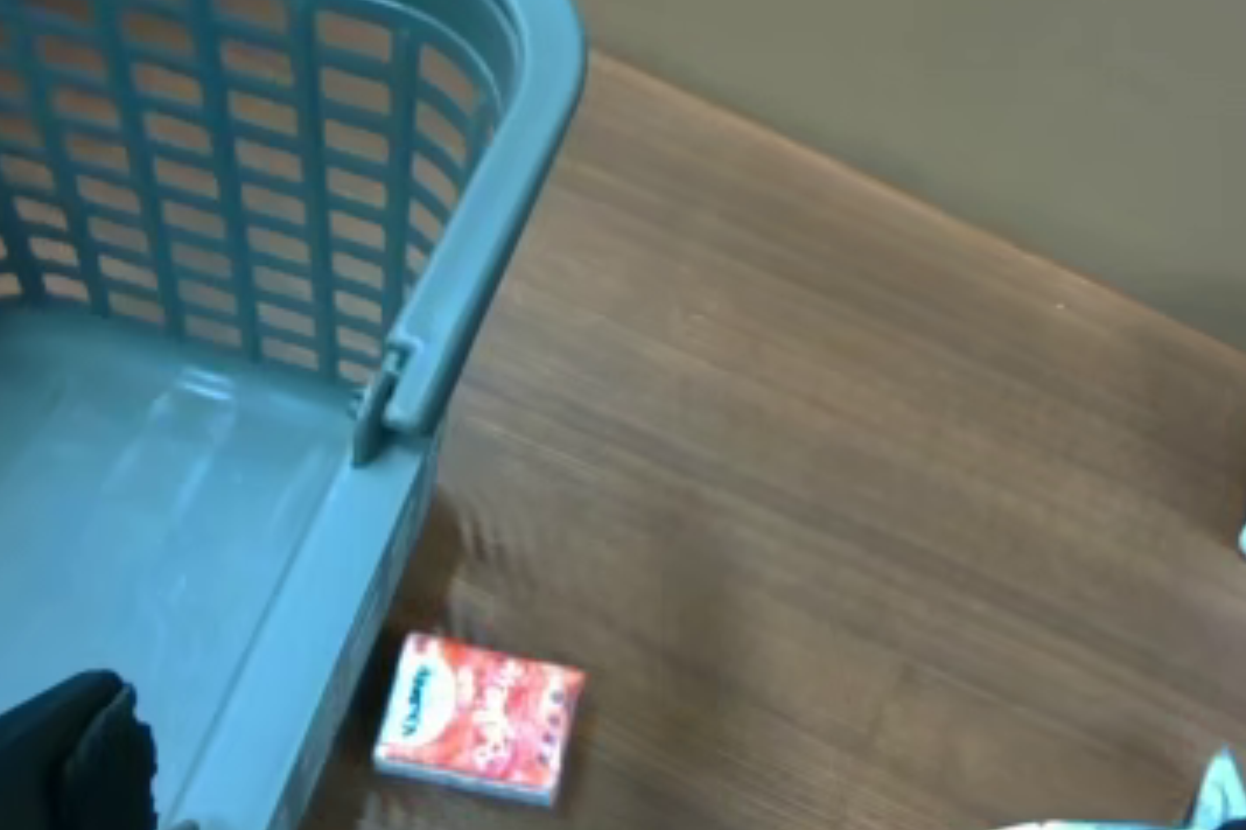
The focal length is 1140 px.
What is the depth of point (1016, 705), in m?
0.525
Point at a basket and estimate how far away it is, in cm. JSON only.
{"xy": [92, 85], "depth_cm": 39.2}
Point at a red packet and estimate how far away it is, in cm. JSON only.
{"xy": [481, 712], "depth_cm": 44.8}
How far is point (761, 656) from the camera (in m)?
0.516
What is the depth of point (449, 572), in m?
0.510
